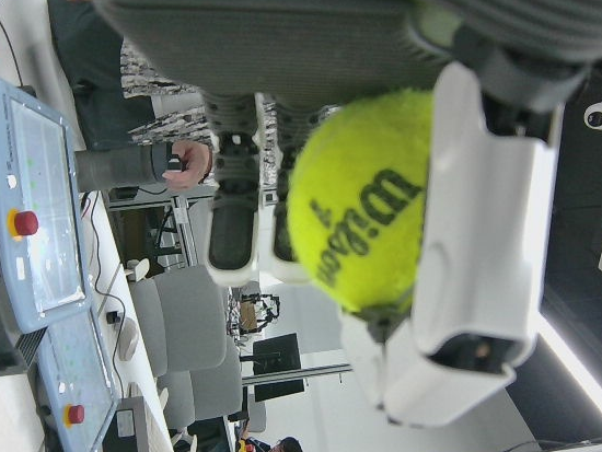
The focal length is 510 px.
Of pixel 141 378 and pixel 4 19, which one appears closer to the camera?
pixel 4 19

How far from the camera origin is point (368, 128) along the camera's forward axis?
102 millimetres

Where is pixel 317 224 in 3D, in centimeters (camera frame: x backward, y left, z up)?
(-11.0, -0.4, 0.0)

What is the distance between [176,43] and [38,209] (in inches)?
24.94

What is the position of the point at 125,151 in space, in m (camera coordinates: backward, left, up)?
(-0.928, 0.321, 0.136)

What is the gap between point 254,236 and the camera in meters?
0.175

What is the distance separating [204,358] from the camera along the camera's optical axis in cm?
215.6

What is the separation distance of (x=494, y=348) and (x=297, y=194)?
0.054 m

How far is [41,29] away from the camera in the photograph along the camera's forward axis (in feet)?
3.611

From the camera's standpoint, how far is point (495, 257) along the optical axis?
0.234 feet

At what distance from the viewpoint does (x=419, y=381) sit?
8.2 centimetres

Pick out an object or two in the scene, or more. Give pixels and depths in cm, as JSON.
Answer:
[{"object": "ball", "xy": [365, 200], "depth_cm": 10.2}]

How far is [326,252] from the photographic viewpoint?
4.34 inches

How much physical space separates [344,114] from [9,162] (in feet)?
1.936

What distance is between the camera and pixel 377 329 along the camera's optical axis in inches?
3.95

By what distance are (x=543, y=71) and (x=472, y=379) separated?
46 mm

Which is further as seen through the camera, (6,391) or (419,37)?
(6,391)

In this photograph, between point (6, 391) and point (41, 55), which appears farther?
point (41, 55)
